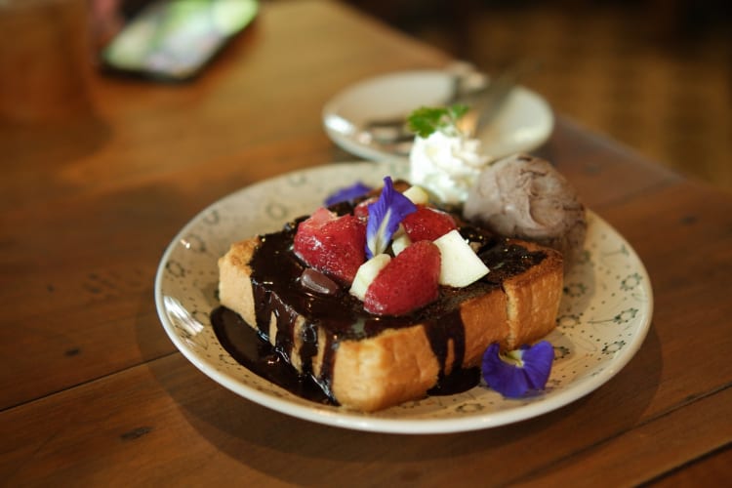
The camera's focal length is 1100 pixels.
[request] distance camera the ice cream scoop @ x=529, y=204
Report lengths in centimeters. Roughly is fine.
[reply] The camera is 55 centimeters from the ice cream scoop @ x=529, y=204.
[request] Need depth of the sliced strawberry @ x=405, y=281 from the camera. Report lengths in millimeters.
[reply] Roughly 476 millimeters from the viewpoint.
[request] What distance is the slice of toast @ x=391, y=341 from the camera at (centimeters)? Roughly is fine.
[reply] The depth is 46 centimeters.
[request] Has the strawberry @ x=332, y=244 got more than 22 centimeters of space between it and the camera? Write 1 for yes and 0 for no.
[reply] 1
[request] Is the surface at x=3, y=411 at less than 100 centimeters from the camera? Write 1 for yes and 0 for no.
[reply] 1
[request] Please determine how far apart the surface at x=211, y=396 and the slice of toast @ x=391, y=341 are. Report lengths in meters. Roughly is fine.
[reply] I get 0.09 meters.
